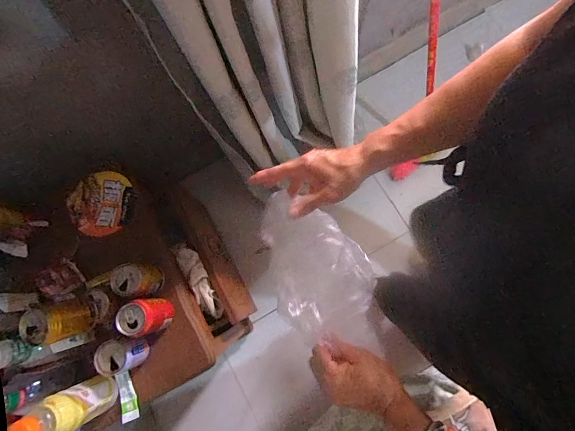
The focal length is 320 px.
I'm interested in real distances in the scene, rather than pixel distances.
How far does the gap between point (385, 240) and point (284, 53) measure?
73.5 cm

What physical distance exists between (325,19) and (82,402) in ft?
2.496

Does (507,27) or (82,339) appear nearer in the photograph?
(82,339)

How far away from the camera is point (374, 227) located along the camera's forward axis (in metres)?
1.165

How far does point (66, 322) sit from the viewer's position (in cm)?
53.1

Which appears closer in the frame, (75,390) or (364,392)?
(364,392)

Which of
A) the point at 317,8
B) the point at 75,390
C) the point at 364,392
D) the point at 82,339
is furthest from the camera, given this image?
the point at 82,339

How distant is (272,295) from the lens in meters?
1.201

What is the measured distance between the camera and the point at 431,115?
0.343 metres

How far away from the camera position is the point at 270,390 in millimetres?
1209

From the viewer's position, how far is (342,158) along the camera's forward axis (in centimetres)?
38.0

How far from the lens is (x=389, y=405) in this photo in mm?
346

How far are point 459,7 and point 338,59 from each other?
112.6 centimetres

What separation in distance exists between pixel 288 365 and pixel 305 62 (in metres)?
1.074

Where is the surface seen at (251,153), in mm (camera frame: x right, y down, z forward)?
(-102, -173, 896)

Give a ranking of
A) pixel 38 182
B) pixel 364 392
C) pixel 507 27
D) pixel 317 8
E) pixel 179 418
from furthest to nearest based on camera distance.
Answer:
1. pixel 507 27
2. pixel 179 418
3. pixel 38 182
4. pixel 317 8
5. pixel 364 392

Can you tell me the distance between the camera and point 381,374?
365 millimetres

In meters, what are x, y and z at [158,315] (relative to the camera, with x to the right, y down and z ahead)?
(-0.244, 0.188, 0.603)

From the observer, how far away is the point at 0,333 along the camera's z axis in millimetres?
576

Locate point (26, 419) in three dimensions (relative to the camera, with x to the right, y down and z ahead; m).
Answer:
(-0.389, 0.305, 0.477)

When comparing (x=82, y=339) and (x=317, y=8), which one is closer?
(x=317, y=8)

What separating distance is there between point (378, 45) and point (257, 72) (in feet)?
2.444

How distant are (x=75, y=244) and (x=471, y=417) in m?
0.918
